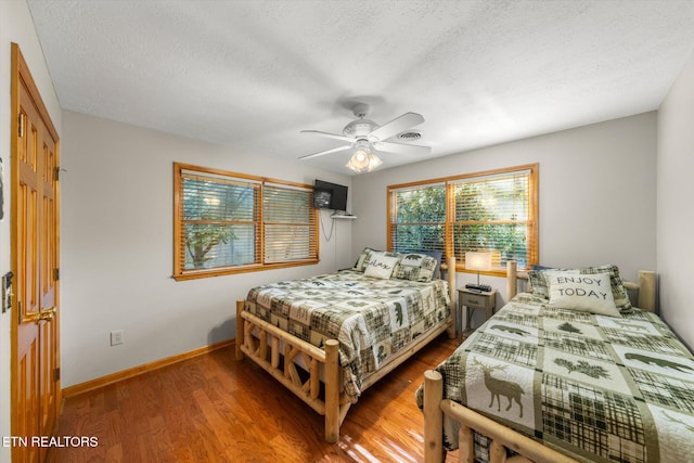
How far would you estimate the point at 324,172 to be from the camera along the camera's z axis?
4.25 meters

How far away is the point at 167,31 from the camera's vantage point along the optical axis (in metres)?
1.37

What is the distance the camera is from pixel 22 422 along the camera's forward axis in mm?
1095

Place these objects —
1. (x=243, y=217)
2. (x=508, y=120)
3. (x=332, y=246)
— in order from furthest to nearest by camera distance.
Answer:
(x=332, y=246)
(x=243, y=217)
(x=508, y=120)

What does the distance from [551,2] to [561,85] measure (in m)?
0.87

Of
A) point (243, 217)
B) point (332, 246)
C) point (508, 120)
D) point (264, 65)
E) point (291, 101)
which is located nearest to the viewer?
point (264, 65)

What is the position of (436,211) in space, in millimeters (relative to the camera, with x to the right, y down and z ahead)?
(1257, -274, 3680)

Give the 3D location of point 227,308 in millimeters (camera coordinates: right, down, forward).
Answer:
(-1445, 928, 3158)

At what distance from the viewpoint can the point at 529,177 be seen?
2908 mm

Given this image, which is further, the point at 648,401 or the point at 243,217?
the point at 243,217

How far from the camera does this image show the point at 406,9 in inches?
48.2

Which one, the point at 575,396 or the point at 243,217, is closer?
the point at 575,396

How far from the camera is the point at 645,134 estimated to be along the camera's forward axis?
232 centimetres

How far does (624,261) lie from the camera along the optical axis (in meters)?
2.42

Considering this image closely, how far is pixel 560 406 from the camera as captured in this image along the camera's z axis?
1.06 metres

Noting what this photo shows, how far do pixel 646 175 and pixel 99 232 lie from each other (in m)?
4.89

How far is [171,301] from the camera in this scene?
2.75 m

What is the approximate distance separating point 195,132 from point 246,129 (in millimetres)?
565

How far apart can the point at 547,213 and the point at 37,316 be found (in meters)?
3.94

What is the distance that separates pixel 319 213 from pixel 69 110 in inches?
112

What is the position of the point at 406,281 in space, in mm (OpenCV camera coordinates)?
(722, 610, 3201)

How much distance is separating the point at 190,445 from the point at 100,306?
5.09 feet
